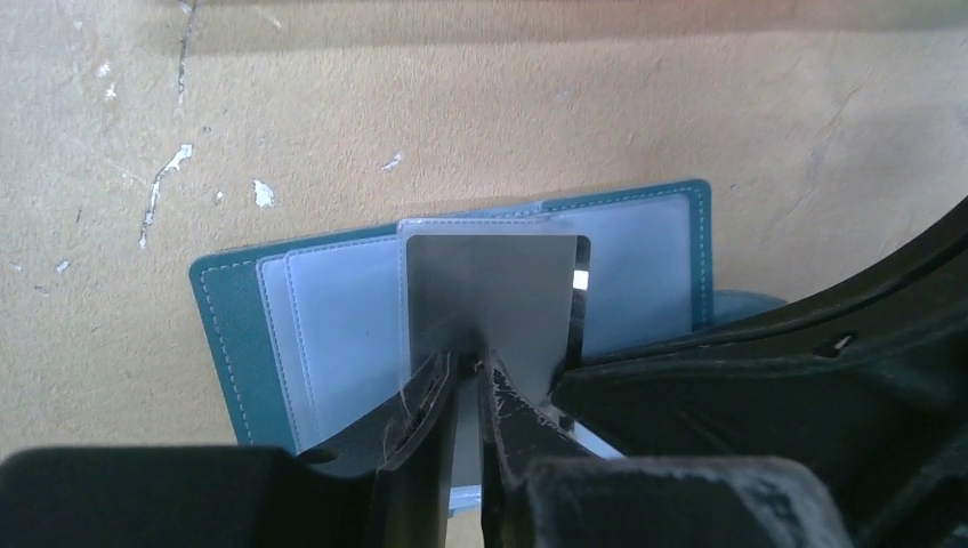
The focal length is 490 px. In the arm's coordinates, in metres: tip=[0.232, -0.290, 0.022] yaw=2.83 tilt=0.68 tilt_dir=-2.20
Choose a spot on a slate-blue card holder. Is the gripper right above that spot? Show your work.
Slate-blue card holder: pixel (228, 331)
Where the gripper would land: (458, 349)
Error right in the image ≈ -0.067 m
Error up in the image ≈ 0.010 m
Image right, in the arm's axes = (cos(yaw), sin(yaw)) = (cos(2.83), sin(2.83)) = (-0.952, 0.307)
Image up, in the arm's axes = (-sin(yaw), cos(yaw)) = (-0.307, -0.952)
Move = error right × image right + error up × image up = -0.067 × (-0.952, 0.307) + 0.010 × (-0.307, -0.952) = (0.061, -0.030) m
Goal = tip + move = (0.232, -0.290) + (0.061, -0.030) = (0.293, -0.320) m
Length of the move = √(0.061² + (-0.030)²) = 0.068 m
Lined up (within 0.02 m)? 0.068 ≥ 0.02, so no
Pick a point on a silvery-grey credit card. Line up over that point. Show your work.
Silvery-grey credit card: pixel (491, 287)
Where the gripper would land: (458, 349)
Error right in the image ≈ 0.009 m
Error up in the image ≈ 0.021 m
Image right, in the arm's axes = (cos(yaw), sin(yaw)) = (cos(2.83), sin(2.83)) = (-0.952, 0.307)
Image up, in the arm's axes = (-sin(yaw), cos(yaw)) = (-0.307, -0.952)
Move = error right × image right + error up × image up = 0.009 × (-0.952, 0.307) + 0.021 × (-0.307, -0.952) = (-0.015, -0.017) m
Goal = tip + move = (0.232, -0.290) + (-0.015, -0.017) = (0.217, -0.307) m
Length of the move = √((-0.015)² + (-0.017)²) = 0.023 m
Lined up before moving (within 0.02 m)? 0.023 ≥ 0.02, so no
